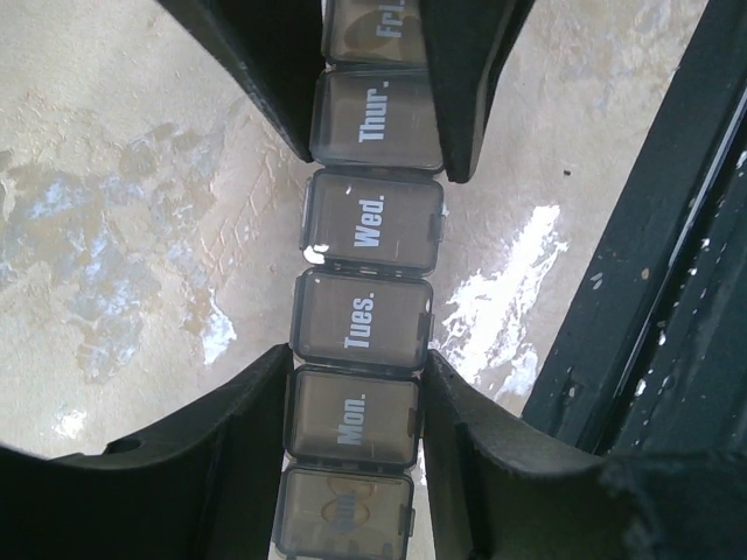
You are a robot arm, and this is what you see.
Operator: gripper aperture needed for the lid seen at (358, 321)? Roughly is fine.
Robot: About 3 centimetres
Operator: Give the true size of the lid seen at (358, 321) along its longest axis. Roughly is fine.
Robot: About 4 centimetres
